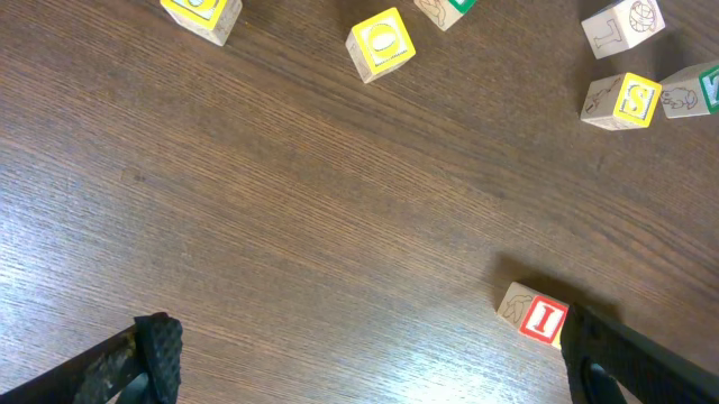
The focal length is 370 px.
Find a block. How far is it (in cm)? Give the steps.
Position in the image: (380, 46)
Endpoints: (351, 59), (407, 31)
Apparent size = sqrt((407 - 351)^2 + (59 - 31)^2) = 63 px
True size ≈ 3.9 cm
Depth = focal length * true size / apparent size = 370 * 3.9 / 63 = 22.9 cm
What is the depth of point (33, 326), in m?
0.231
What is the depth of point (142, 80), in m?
0.226
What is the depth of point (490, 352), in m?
0.286
